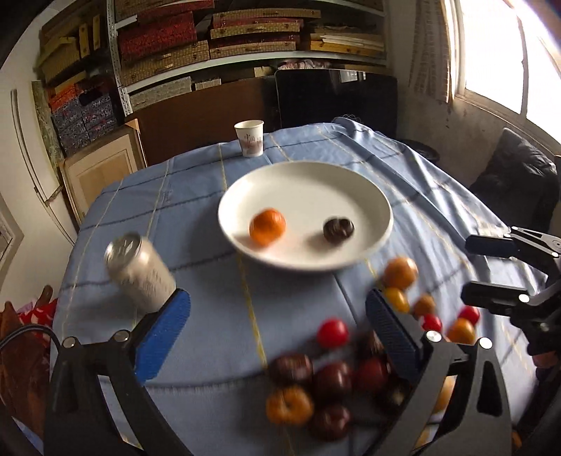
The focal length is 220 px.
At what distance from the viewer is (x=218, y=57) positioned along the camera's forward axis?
2.972 ft

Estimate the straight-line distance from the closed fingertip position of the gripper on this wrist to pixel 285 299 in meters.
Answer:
0.12

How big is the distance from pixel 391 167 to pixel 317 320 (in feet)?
1.33

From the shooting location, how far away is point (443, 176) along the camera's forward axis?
1.273 feet

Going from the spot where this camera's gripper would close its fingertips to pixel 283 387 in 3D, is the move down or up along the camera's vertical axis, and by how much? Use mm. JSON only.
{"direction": "down", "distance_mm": 99}

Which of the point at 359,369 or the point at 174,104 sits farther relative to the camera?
the point at 174,104

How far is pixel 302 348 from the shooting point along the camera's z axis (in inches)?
7.64

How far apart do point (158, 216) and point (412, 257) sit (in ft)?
1.44

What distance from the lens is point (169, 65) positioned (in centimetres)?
82.9

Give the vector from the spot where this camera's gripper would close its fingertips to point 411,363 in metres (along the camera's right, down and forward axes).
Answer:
(0.050, 0.015, -0.072)

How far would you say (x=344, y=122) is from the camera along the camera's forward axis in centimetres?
65.9

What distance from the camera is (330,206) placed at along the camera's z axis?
13.66 inches

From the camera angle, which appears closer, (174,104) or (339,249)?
(339,249)

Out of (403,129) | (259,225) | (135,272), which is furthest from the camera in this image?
(403,129)

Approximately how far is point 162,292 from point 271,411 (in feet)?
0.57

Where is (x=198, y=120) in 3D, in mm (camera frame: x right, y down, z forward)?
(-472, -661, 1101)

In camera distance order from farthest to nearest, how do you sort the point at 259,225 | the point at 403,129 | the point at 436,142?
the point at 403,129 → the point at 436,142 → the point at 259,225

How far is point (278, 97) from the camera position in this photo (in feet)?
3.57

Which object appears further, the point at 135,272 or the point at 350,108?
the point at 350,108

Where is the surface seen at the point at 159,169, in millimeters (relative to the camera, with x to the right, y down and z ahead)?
(-337, -175, 532)

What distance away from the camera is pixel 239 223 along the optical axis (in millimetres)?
312

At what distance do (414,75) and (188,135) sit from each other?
1.62m

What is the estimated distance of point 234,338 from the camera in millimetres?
206

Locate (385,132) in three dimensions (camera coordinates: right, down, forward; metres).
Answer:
(0.823, -0.756, 1.380)

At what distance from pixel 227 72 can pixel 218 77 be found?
0.229 feet

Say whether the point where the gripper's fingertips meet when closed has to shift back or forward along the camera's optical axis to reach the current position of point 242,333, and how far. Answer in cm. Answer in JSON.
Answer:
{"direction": "forward", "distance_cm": 7.9}

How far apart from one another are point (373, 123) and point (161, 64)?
1.45m
